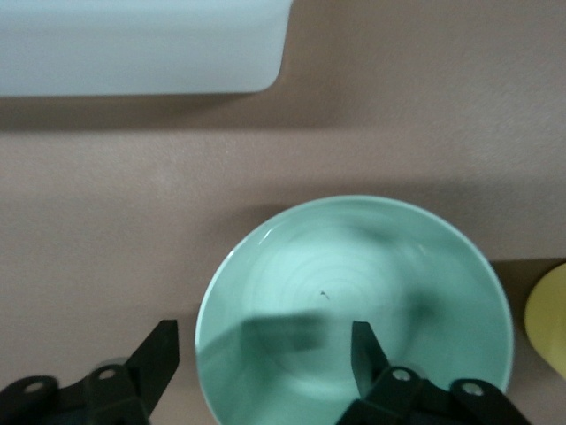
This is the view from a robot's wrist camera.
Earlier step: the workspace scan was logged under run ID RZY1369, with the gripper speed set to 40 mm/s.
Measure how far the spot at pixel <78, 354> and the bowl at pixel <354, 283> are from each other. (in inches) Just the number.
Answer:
5.8
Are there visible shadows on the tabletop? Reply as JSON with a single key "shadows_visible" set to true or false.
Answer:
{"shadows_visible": true}
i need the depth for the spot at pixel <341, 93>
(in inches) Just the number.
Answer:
6.4
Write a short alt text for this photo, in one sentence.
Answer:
A robot gripper hovers over a pale green bowl on a plain surface, with part of a white container and a yellow object at the edges.
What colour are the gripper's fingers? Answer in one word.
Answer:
Black
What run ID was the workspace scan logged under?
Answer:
Run ID RZY1369
